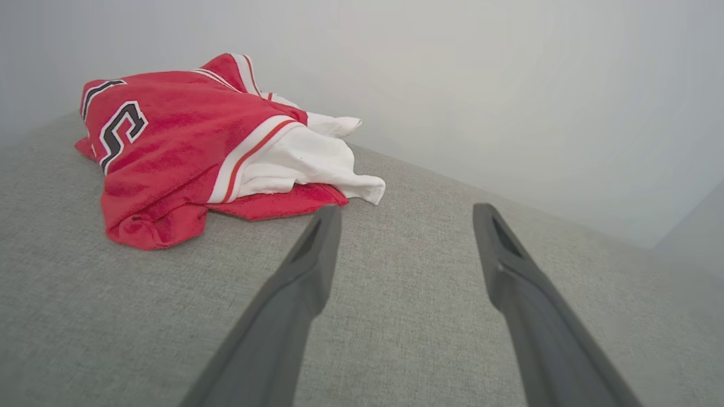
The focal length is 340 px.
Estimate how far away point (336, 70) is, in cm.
54.5
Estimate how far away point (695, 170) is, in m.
0.638
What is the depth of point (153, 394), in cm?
15.7
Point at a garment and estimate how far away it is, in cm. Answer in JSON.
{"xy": [196, 148], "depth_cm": 23.0}
